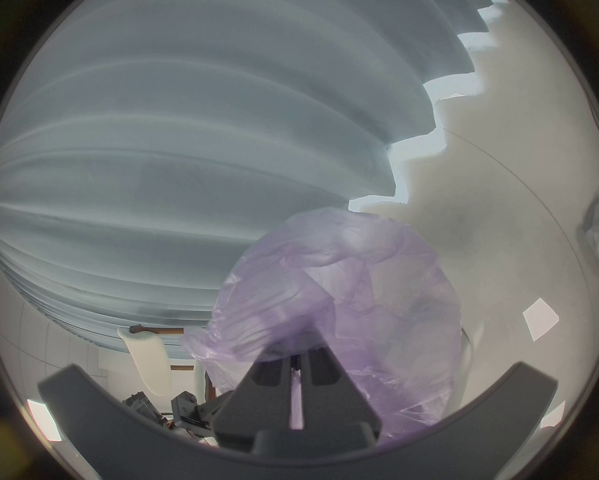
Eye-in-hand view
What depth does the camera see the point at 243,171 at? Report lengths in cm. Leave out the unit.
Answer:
32
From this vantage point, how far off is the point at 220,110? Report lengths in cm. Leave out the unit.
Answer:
15
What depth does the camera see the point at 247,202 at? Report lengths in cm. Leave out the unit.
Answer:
33
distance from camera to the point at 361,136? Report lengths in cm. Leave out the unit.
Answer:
26
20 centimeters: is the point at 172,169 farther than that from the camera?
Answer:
Yes
